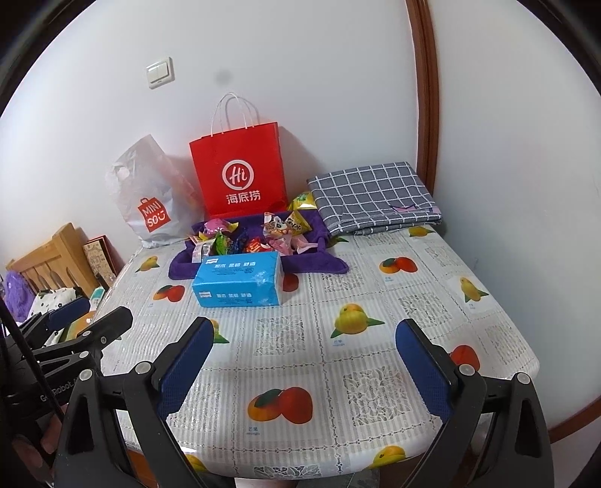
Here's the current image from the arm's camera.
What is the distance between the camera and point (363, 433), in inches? 8.2 inches
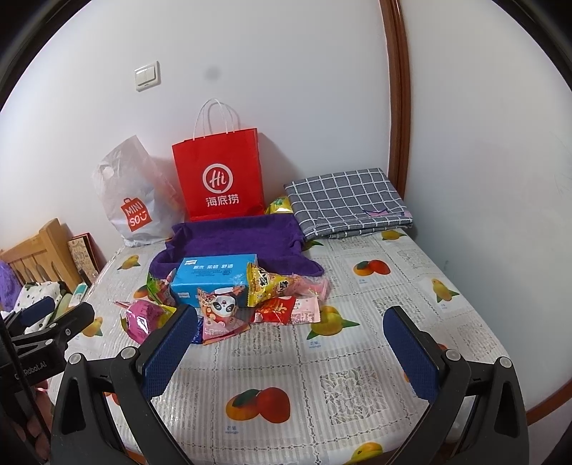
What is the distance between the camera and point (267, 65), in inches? 19.1 inches
